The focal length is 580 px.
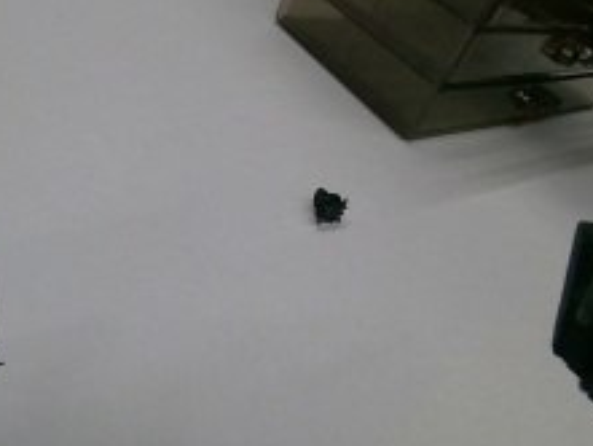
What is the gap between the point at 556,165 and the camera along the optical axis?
380 mm

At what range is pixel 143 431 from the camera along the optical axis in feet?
0.51

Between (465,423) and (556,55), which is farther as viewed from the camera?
(556,55)

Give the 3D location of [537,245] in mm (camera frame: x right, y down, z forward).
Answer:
(119, 12, 304)

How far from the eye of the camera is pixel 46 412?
14.9 centimetres

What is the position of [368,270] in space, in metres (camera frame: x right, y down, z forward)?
(0.029, 0.019, 0.242)

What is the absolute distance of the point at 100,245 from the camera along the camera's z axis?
197mm

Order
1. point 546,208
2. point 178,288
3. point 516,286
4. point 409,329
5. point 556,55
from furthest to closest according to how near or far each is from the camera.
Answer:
point 556,55 → point 546,208 → point 516,286 → point 409,329 → point 178,288

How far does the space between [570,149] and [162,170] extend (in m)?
0.29

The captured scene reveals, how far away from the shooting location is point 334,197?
252 millimetres

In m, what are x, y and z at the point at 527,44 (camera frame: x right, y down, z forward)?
(0.124, -0.097, 0.333)

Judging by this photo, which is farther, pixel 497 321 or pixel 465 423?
pixel 497 321

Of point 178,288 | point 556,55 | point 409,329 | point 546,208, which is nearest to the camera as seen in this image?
point 178,288

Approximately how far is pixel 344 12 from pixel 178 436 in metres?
0.27

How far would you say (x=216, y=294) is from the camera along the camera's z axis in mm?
201

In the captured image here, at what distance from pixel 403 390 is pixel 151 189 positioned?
120mm

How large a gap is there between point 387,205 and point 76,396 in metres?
0.17

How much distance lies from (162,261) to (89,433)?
6.8 cm

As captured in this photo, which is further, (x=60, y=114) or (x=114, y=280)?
(x=60, y=114)

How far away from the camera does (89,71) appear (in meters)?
0.27

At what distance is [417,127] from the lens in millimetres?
326

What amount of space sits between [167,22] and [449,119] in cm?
17.2

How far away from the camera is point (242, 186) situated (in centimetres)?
25.1
